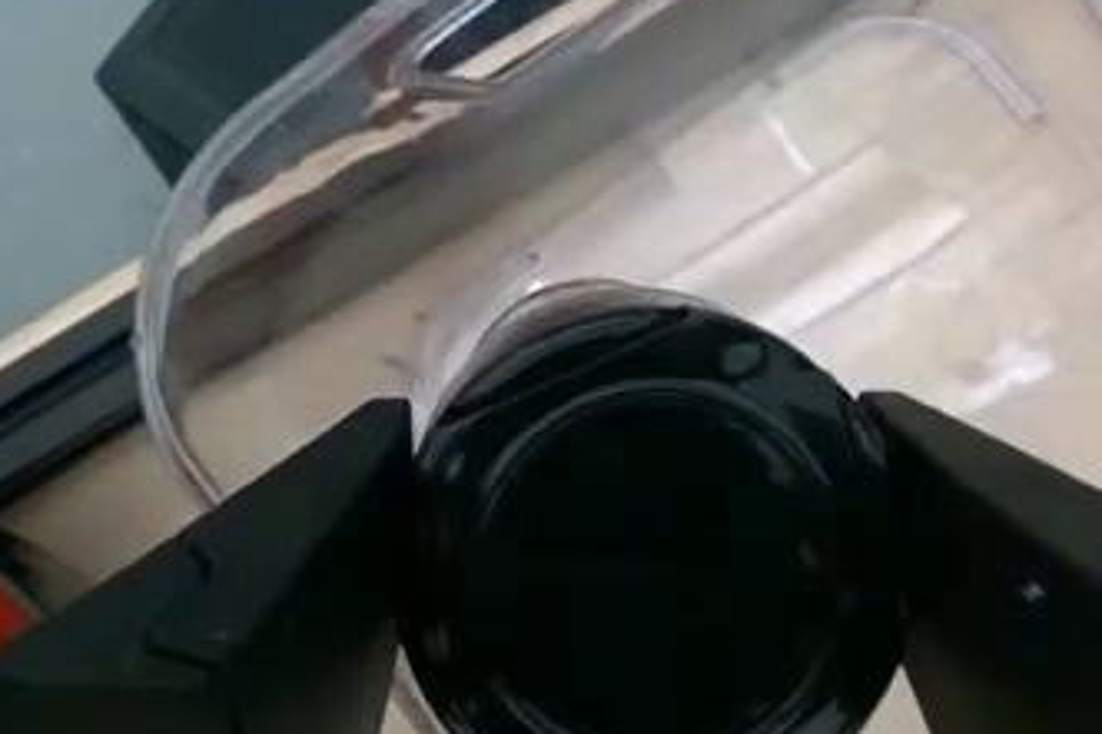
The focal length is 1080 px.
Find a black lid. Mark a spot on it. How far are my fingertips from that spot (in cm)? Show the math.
Where the fingertips would meet: pixel (626, 431), depth ~ 11.0 cm
Black lid: pixel (652, 549), depth ~ 8.8 cm
Ahead = object depth - fingertip depth = 8.8 - 11.0 = -2.2 cm
Right of the fingertips ~ 0.0 cm
Down from the fingertips ~ 0.6 cm
Straight-line distance = sqrt(ahead**2 + right**2 + down**2) = sqrt((-2.2)**2 + 0.0**2 + 0.6**2) = 2.3 cm
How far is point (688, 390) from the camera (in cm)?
9.0
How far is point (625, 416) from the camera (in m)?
0.089
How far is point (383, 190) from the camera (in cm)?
20.5
